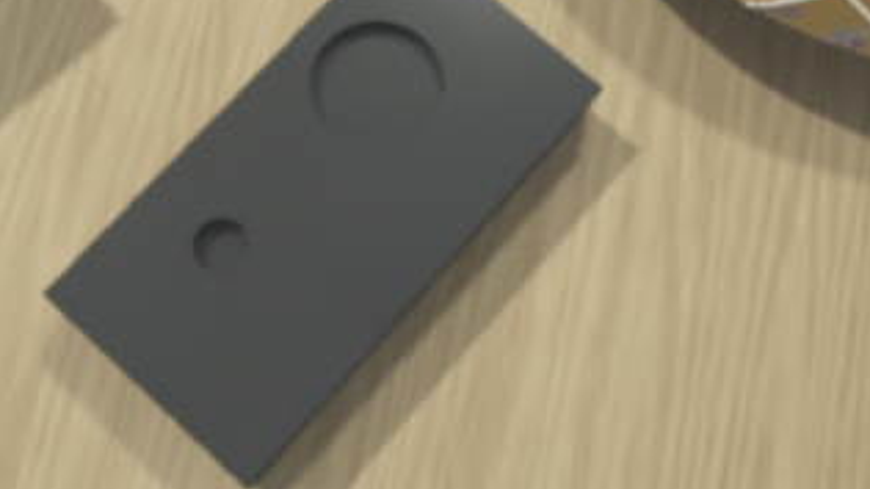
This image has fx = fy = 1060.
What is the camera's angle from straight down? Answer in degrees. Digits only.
11

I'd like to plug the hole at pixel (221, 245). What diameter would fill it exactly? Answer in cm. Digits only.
1.3

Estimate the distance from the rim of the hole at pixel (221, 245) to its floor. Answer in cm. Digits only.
0.4

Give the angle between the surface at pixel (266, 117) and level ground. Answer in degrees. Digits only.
0

